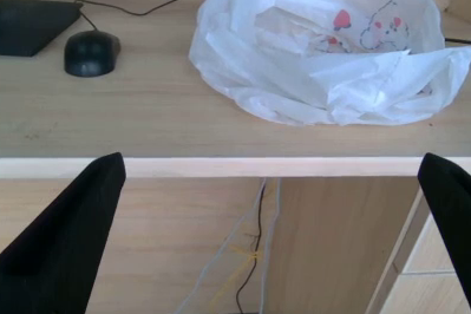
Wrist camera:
### Turning the photo upside down by flipping it top to bottom, on which side would the black mouse appear, left or right?
1. left 2. right
1

### Suppose the image is mirrored so that its left and right trade places. Is the black mouse then on the left or right side?
1. right 2. left
1

